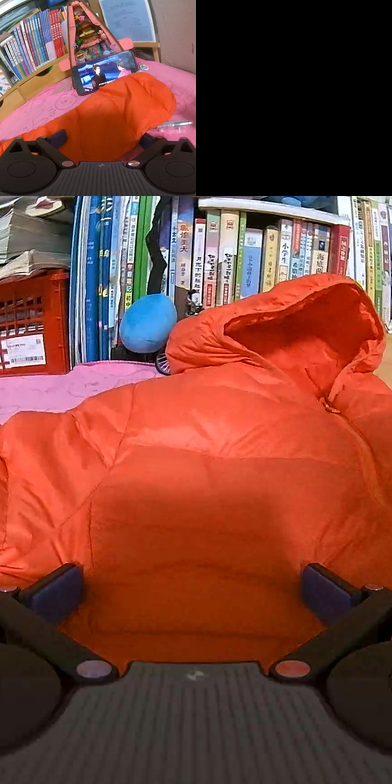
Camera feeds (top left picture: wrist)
The pink bed at (181, 78) is how far from the spot at pixel (40, 58)? In cm, please. -> approx 47.6 centimetres
Compute the depth of the pink bed at (181, 78) in camera coordinates. In cm, please. -> I'd estimate 21.0 centimetres.
Is distance camera to the spot at pixel (40, 58) smaller than 58 centimetres? Return a boolean. -> True
Check whether the spot at pixel (158, 74) lies at a greater depth than the spot at pixel (5, 120). Return a boolean. -> False
How long would a straight line from the spot at pixel (94, 70) to the spot at pixel (5, 120) be? In cm, please. -> roughly 39.0 centimetres
Which of these is closer to the viewer: the spot at pixel (94, 70) or the spot at pixel (119, 120)? -> The spot at pixel (119, 120) is nearer.
Is the spot at pixel (61, 61) further away from the camera than the spot at pixel (108, 154)? Return a boolean. -> True
How far apart are the spot at pixel (119, 120) and the spot at pixel (108, 154) in real space, point to point? In cm, please. -> That's roughly 4.5 centimetres.
